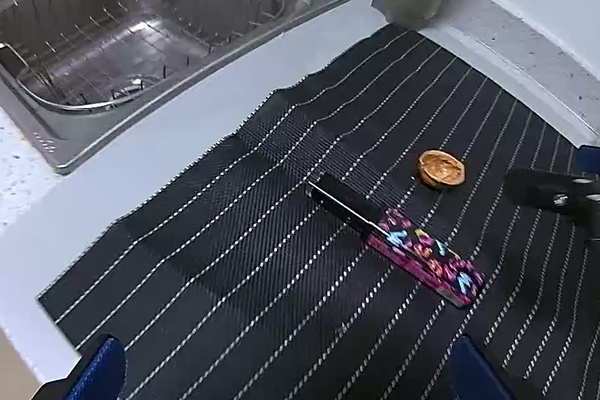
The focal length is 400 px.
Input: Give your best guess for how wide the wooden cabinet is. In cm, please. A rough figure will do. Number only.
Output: No wooden cabinet in view.
Input: Locate the brown walnut shell and estimate the distance from the camera (cm).
Output: (442, 170), 27 centimeters
Input: Find a black pin-striped mat and give the pixel.
Output: (284, 309)
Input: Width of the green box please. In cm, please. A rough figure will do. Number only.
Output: Not in this picture.
